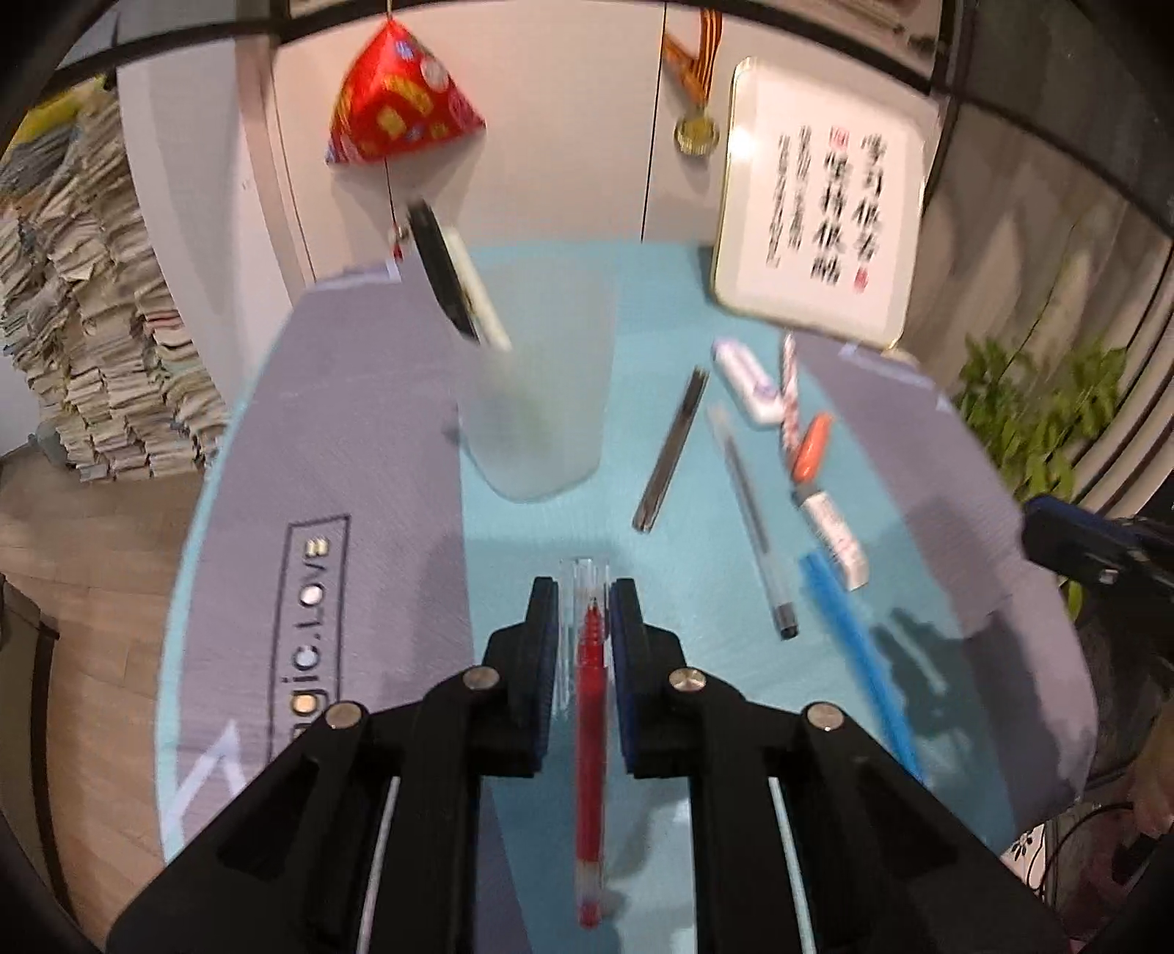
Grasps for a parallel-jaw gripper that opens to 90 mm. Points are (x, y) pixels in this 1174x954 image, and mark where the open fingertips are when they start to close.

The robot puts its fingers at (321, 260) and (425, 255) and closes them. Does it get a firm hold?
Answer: No

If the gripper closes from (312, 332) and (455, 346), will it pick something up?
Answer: No

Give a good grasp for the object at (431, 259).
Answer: [[429, 295], [488, 240]]

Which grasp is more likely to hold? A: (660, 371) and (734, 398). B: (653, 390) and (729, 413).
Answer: B

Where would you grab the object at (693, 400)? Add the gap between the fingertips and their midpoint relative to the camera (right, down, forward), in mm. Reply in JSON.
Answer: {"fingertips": [[662, 396], [717, 412]], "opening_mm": 36, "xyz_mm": [62, -46, 273]}

